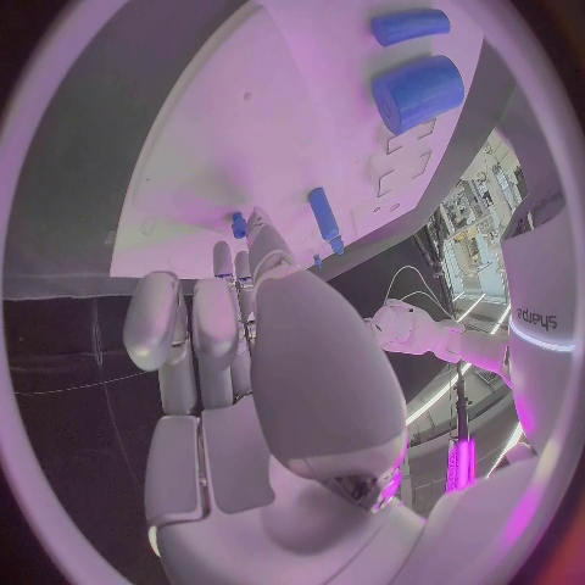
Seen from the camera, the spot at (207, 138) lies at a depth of 0.073 metres.
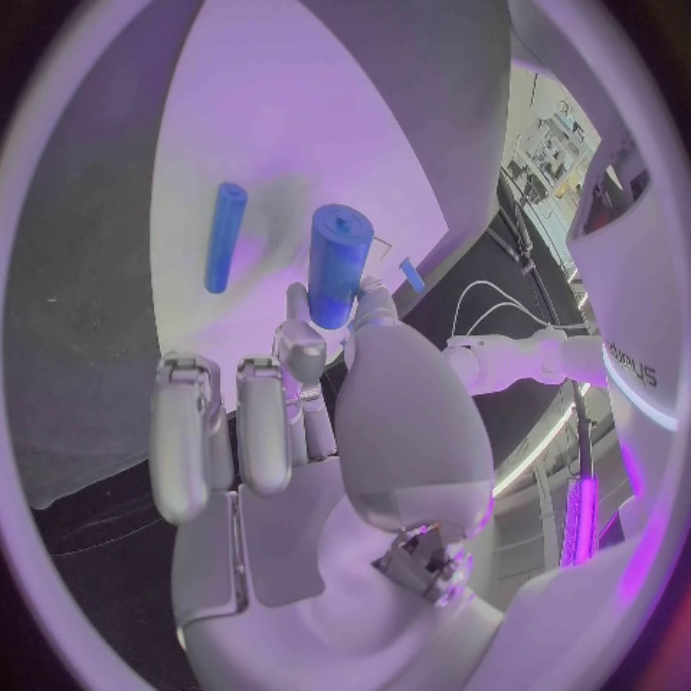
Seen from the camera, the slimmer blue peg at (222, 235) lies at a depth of 0.076 metres.
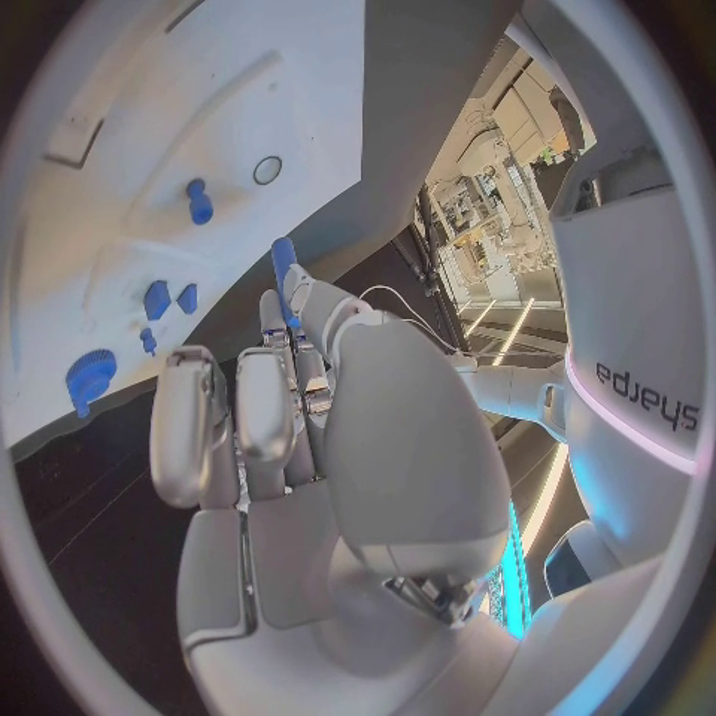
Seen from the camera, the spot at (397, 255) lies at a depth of 0.651 metres.
